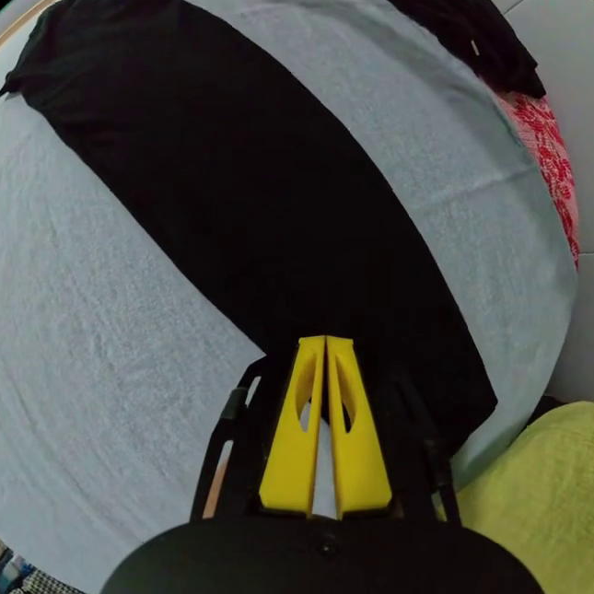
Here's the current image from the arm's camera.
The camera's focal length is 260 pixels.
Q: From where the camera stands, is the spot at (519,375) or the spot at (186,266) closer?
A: The spot at (186,266)
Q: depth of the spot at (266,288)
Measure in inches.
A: 7.3in
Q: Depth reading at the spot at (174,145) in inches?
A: 6.6in
